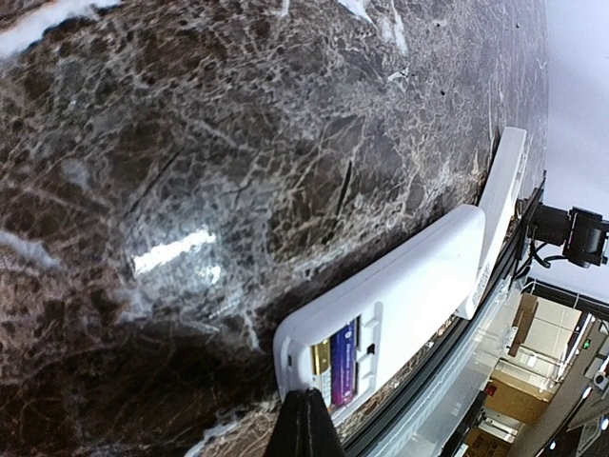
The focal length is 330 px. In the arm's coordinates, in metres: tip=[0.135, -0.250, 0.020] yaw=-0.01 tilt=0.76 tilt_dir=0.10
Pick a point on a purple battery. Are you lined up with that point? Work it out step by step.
Purple battery: pixel (343, 340)
Spot straight below the gripper: (278, 382)
Error right in the image: about 0.015 m
Error up in the image: about 0.019 m
Image right, in the arm's axes = (cos(yaw), sin(yaw)) = (cos(-0.01), sin(-0.01)) = (1.000, -0.010)
Image up, in the arm's axes = (-sin(yaw), cos(yaw)) = (0.010, 1.000)
Move = error right * image right + error up * image up = 0.015 * (1.000, -0.010) + 0.019 * (0.010, 1.000) = (0.015, 0.019) m
Goal = tip + move = (0.135, -0.250) + (0.015, 0.019) = (0.150, -0.231) m
Length of the move = sqrt(0.015^2 + 0.019^2) = 0.024 m
Lined up (within 0.02 m)? 0.024 >= 0.02, so no
